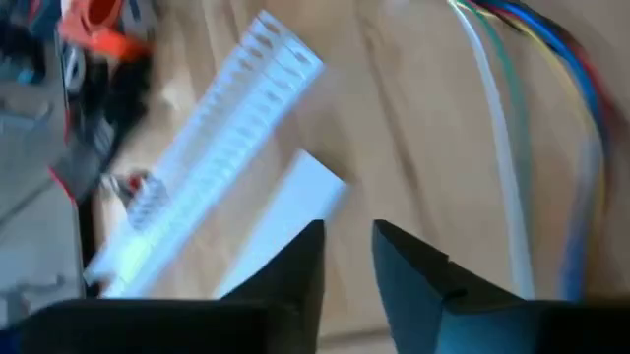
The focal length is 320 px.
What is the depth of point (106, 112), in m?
0.44
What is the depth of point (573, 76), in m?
0.20
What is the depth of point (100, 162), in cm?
48.5
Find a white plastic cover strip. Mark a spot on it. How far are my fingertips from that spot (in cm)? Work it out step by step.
Where the fingertips would meet: pixel (347, 235), depth ≈ 11.0 cm
White plastic cover strip: pixel (272, 67), depth ≈ 26.6 cm
Forward = object depth − fingertip depth = 26.6 − 11.0 = 15.6 cm
Right of the fingertips ≈ -4.8 cm
Down from the fingertips ≈ -11.3 cm
Total distance = √(forward² + right² + down²) = √(15.6² + (-4.8)² + (-11.3)²) = 19.9 cm
